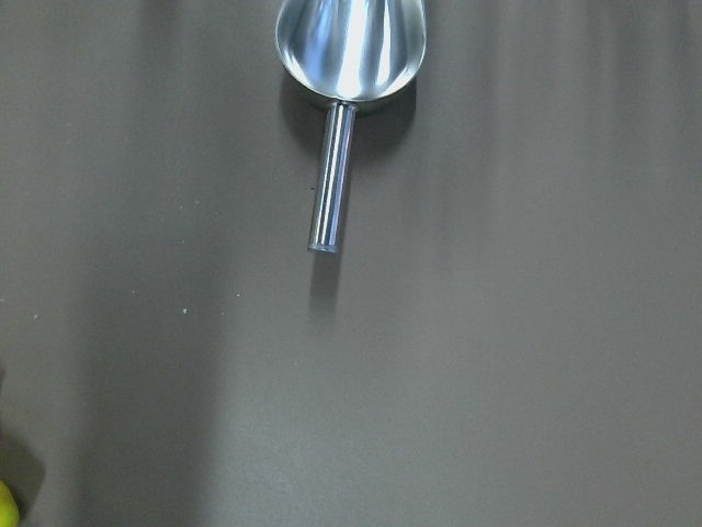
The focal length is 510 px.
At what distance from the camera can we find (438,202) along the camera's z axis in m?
0.36

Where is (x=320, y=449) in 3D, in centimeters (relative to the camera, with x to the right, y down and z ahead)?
(-2.2, 12.9, 34.9)

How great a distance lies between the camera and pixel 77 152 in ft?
1.13

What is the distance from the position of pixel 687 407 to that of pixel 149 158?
1.395 ft

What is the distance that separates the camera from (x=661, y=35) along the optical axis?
0.38 metres

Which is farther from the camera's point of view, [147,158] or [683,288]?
[683,288]

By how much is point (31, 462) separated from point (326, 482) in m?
0.20

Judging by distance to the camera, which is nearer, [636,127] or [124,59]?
[124,59]

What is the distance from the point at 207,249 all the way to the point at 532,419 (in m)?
0.26

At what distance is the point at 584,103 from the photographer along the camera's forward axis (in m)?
0.38

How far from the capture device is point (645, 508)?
0.36 m

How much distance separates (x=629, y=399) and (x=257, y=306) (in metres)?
0.28

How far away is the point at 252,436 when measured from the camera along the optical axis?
1.135ft

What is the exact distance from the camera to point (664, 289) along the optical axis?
374 mm

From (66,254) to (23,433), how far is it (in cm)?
12.1

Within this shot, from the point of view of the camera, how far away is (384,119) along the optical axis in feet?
1.19

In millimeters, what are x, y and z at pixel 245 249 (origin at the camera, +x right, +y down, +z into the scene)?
(-74, -8, 351)

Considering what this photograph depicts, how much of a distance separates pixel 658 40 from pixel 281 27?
28.5 cm

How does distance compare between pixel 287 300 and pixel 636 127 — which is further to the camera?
pixel 636 127

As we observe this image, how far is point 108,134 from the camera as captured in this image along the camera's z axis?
348 millimetres

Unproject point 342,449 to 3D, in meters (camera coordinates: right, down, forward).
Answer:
(-0.007, 0.129, 0.350)
